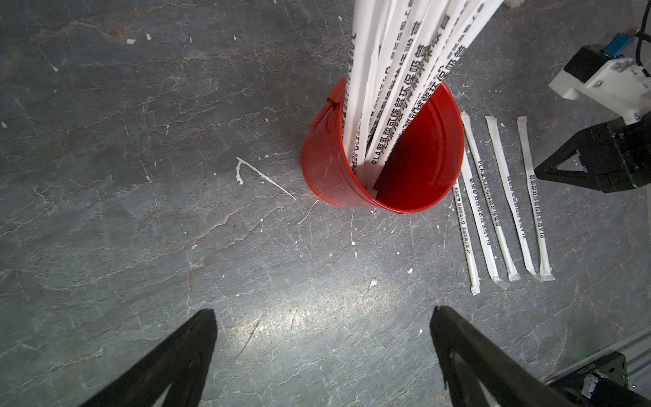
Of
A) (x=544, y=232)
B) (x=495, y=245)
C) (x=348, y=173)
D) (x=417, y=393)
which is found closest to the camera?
(x=348, y=173)

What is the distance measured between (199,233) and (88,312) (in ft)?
0.326

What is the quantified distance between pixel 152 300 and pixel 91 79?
7.16 inches

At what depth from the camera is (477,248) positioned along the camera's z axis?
312 millimetres

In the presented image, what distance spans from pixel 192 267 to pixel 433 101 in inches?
9.50

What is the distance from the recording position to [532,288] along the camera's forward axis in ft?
1.133

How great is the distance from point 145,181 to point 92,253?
0.220ft

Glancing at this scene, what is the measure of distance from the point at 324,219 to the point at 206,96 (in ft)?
0.528

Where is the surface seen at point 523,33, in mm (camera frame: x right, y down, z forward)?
(306, -232, 351)

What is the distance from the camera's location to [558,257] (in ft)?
1.196

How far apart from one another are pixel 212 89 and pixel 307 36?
115 millimetres

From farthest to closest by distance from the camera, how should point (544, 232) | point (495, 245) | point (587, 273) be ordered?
point (587, 273)
point (544, 232)
point (495, 245)

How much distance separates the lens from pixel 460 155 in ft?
0.520

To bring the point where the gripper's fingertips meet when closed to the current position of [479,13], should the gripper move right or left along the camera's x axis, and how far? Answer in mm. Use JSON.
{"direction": "right", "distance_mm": 63}

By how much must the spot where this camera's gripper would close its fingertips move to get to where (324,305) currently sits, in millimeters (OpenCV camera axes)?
(-1, 61, 150)

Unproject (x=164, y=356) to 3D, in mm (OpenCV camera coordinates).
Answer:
(-49, 46, 70)

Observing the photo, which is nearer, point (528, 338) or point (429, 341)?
point (429, 341)

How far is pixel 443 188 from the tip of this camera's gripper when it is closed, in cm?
11.7

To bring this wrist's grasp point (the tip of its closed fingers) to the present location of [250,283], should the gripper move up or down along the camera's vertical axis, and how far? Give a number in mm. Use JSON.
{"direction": "down", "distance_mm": 31}

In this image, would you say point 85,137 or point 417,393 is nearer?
point 85,137

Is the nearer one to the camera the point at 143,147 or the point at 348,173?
the point at 348,173

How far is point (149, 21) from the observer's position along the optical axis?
0.203 meters

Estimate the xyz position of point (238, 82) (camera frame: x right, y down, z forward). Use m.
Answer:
(-0.085, -0.103, 0.225)

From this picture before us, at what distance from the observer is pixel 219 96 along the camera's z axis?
0.719 ft

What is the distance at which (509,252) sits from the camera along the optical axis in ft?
1.088

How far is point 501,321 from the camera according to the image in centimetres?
32.4

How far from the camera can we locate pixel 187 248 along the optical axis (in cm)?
20.8
